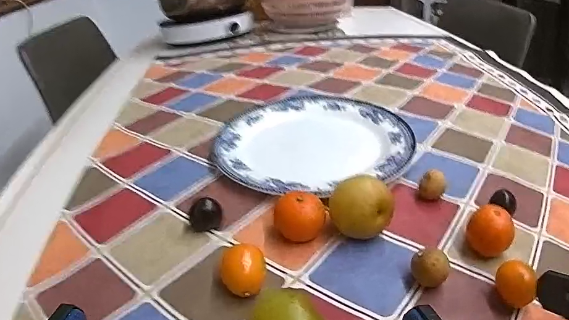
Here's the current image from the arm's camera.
[request] For a two-finger grasp, how wide is the small orange at pixel x=298, y=213?
(1) 3.9 centimeters (2) 16.6 centimeters (3) 8.1 centimeters
[reply] (1)
[request] Which object lies further away from the lens, the small orange at pixel x=298, y=213 or the blue-rimmed plate?
(1) the small orange (2) the blue-rimmed plate
[reply] (2)
